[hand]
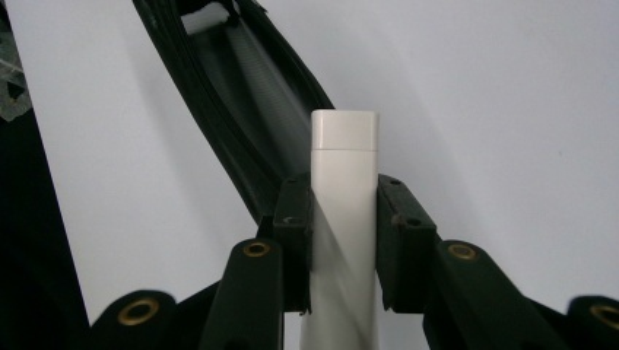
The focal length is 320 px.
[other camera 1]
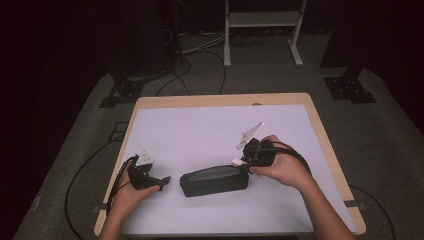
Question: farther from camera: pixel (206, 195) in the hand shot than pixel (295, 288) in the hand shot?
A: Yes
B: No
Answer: A

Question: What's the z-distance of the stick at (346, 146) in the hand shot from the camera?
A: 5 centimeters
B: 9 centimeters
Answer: B

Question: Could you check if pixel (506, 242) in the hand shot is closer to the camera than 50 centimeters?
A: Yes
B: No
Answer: A

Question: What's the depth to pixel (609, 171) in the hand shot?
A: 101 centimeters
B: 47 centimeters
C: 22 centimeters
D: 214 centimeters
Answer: C

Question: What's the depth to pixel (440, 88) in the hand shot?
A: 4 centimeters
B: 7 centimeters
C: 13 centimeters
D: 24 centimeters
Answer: D

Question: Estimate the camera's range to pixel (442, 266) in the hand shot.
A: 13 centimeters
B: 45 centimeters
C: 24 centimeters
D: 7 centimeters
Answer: D

